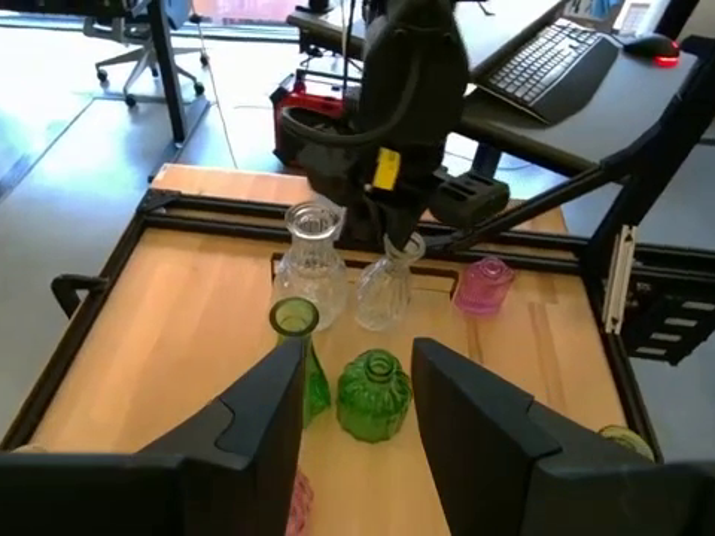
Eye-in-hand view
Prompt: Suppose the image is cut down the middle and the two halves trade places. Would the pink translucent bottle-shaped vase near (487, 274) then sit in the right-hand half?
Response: No

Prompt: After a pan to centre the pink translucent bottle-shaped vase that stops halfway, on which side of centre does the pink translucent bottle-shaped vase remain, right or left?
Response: Right

